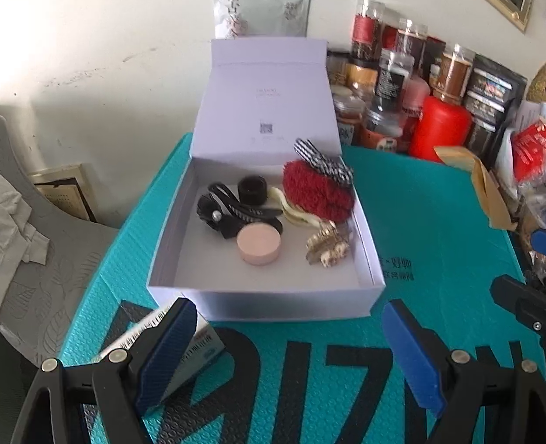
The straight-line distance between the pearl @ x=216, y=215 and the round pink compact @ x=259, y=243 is 6 centimeters.
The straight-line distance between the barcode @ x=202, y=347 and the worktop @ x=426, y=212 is 38 centimeters.
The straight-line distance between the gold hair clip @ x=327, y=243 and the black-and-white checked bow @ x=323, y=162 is 11 centimeters.
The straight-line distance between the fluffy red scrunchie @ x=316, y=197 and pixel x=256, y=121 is 17 centimeters.
